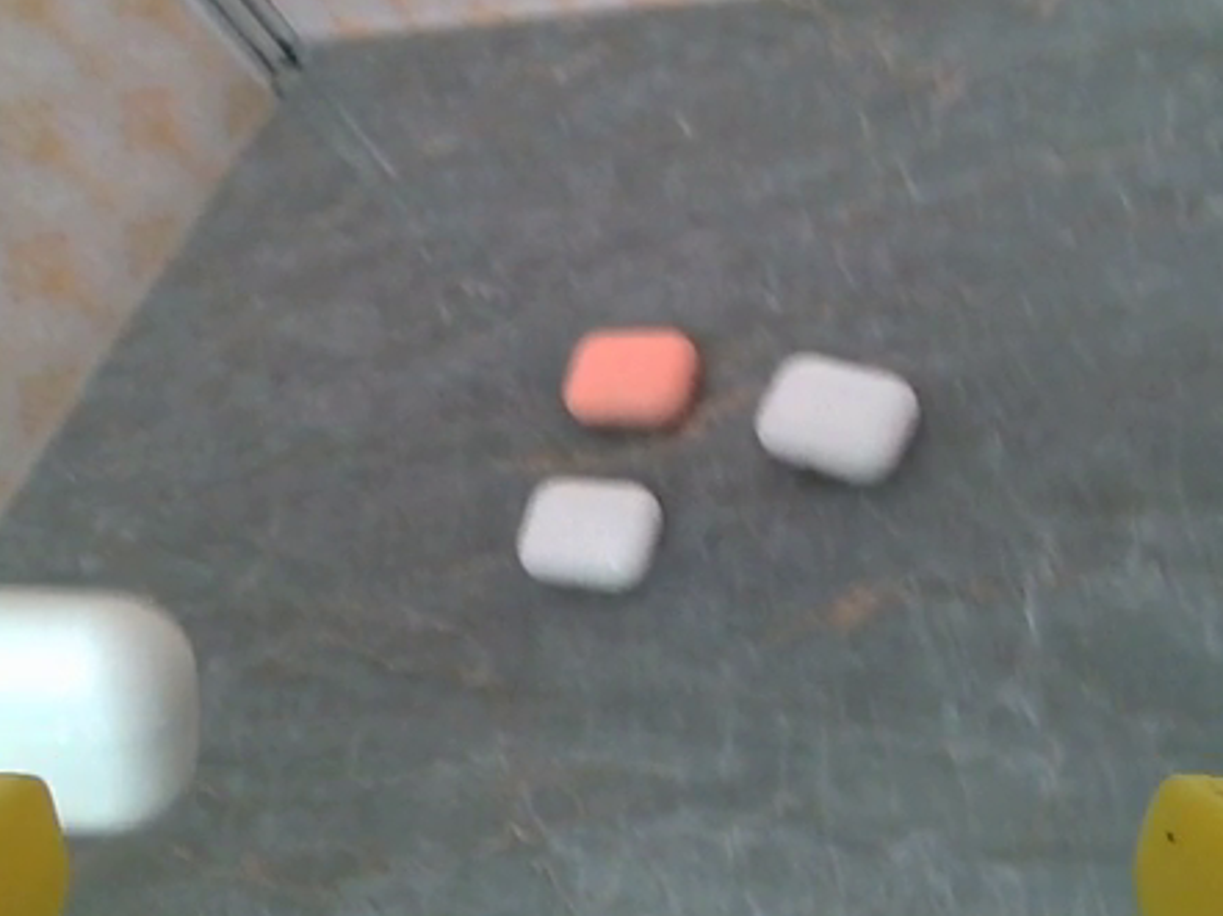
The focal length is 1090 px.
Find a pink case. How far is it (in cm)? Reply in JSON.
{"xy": [632, 377], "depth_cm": 47.3}
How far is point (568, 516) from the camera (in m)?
0.45
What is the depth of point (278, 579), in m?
0.53
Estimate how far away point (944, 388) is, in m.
0.42
